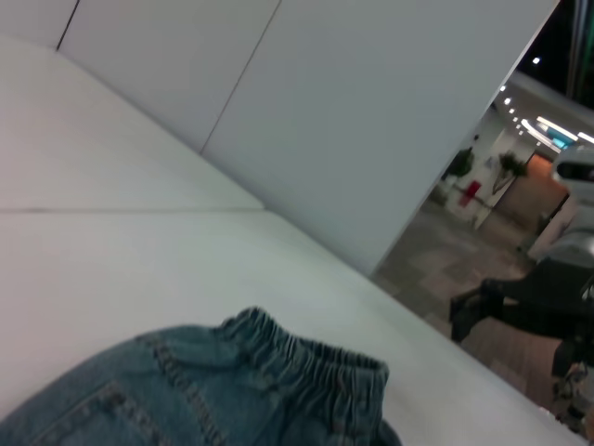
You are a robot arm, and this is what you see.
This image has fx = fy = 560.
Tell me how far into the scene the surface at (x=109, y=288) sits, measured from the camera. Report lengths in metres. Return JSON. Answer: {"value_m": 0.471}
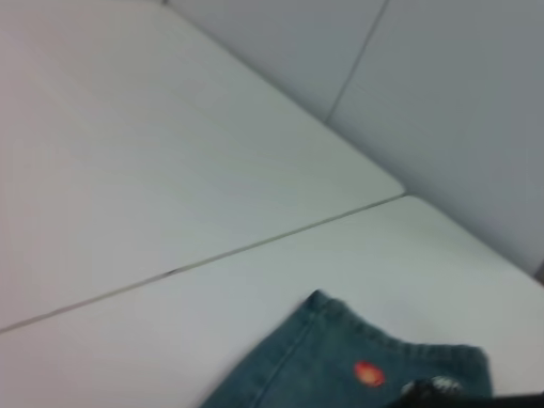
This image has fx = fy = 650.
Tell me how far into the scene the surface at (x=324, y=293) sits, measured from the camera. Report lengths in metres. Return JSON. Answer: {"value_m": 0.630}
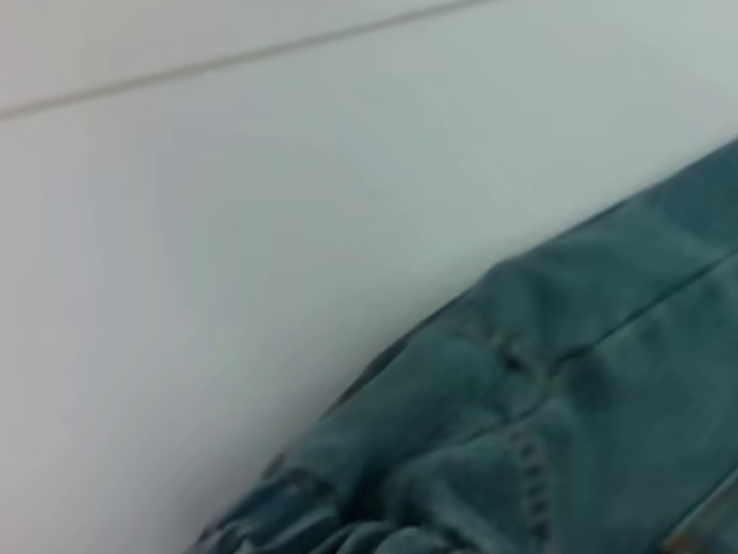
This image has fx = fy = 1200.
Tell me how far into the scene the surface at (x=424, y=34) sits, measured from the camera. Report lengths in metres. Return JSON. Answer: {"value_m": 0.422}
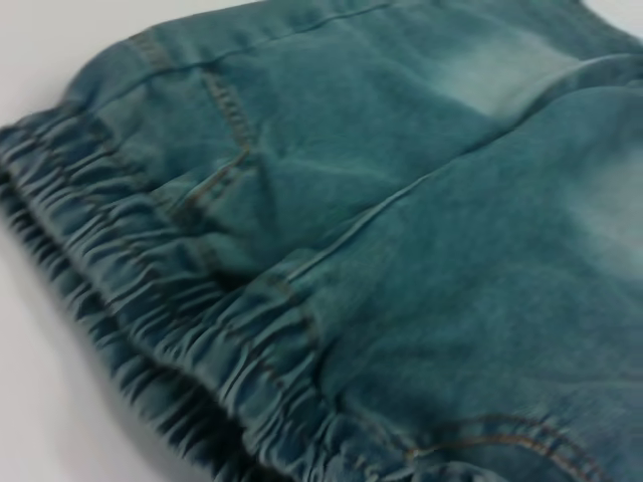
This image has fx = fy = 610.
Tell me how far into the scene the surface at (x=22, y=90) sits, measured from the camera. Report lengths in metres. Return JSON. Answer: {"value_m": 0.270}
